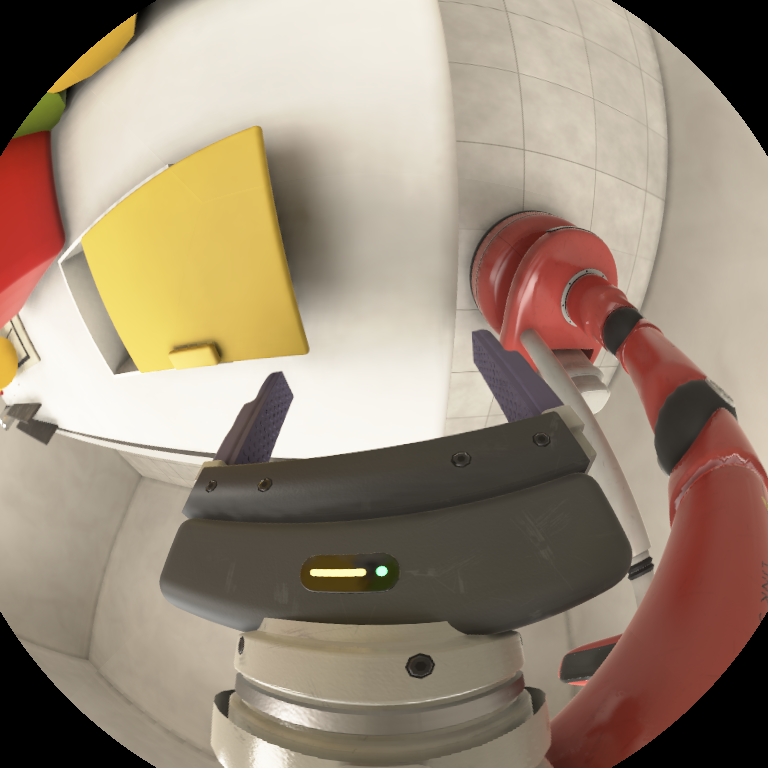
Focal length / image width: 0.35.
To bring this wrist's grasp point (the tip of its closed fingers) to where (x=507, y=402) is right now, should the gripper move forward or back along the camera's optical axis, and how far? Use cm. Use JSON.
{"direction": "back", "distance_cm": 4.9}

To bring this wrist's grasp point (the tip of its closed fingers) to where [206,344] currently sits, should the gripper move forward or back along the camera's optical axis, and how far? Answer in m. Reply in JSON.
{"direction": "back", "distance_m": 0.037}

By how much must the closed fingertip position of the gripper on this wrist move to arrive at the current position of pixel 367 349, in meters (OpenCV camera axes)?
(-0.007, -0.012, 0.023)

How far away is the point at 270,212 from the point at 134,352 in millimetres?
133

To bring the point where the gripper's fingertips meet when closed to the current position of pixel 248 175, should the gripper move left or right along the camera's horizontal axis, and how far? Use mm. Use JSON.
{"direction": "left", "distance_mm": 45}

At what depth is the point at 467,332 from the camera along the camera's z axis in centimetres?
100.6

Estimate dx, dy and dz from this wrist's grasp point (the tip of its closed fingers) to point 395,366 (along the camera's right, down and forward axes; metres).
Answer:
(0.012, -0.001, 0.031)

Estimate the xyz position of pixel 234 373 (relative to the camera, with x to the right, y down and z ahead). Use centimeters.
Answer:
(-11.8, -0.8, 19.1)

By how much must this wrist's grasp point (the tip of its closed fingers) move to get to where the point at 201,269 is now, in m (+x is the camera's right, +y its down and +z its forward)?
(-0.076, -0.039, -0.061)

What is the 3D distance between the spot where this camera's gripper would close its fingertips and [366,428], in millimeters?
91

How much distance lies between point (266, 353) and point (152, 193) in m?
0.10

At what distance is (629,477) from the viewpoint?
3.047 ft

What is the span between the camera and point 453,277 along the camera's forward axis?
0.14m

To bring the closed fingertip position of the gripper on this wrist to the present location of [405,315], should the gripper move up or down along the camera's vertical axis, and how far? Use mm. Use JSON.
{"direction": "up", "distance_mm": 30}

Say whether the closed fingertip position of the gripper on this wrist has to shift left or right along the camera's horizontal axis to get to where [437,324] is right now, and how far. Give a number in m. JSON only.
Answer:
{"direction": "right", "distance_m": 0.037}

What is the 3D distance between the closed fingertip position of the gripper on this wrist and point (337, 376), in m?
0.05

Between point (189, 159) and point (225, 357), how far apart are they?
9.9cm

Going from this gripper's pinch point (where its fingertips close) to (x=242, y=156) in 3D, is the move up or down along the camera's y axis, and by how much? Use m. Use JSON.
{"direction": "up", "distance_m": 0.071}

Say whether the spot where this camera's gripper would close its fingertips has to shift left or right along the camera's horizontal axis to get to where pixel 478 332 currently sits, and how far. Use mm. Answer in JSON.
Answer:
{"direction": "right", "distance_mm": 55}

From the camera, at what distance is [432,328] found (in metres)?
0.16
